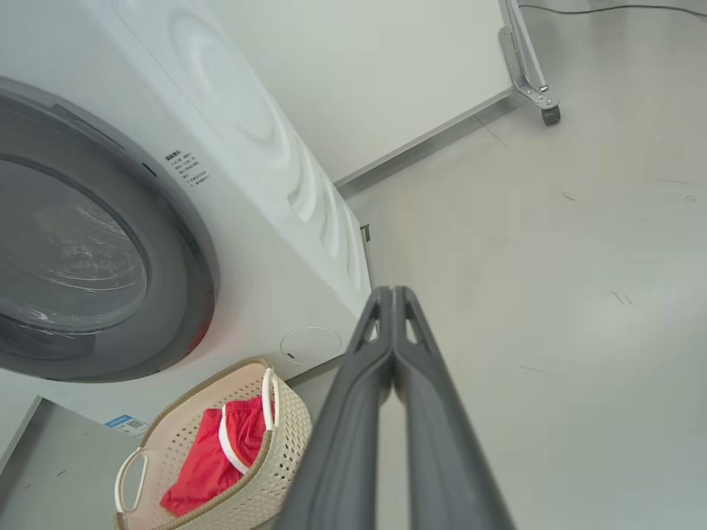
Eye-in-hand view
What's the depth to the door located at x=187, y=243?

The scene depth at the door located at x=187, y=243 is 44.5cm.

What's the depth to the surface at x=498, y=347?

The scene depth at the surface at x=498, y=347 is 53.1cm.

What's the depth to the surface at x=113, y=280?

The scene depth at the surface at x=113, y=280 is 56.0cm.

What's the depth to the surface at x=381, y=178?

The scene depth at the surface at x=381, y=178 is 118.5cm.

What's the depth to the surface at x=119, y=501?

The scene depth at the surface at x=119, y=501 is 51.0cm.

